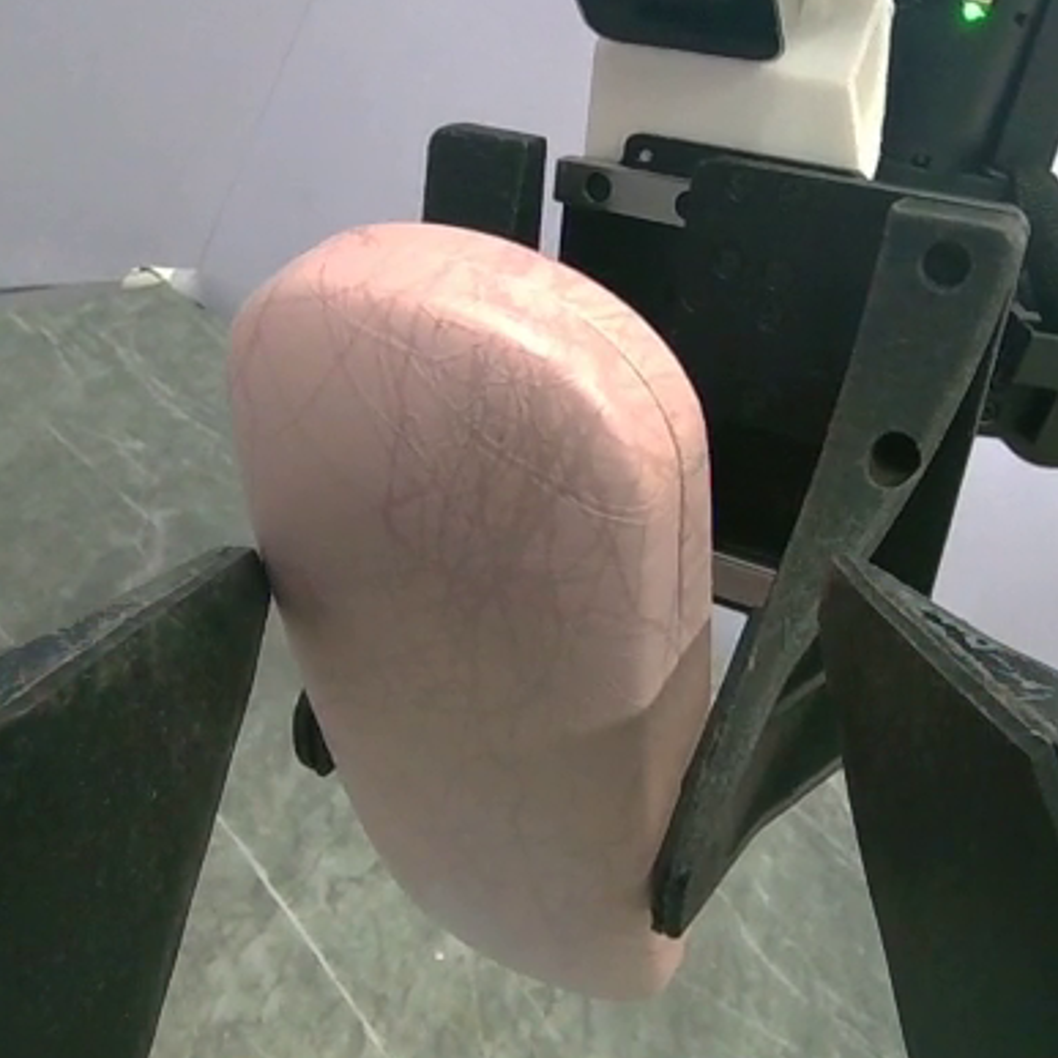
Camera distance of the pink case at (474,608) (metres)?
It's 0.130m away.
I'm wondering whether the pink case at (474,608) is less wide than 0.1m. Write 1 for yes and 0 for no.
1
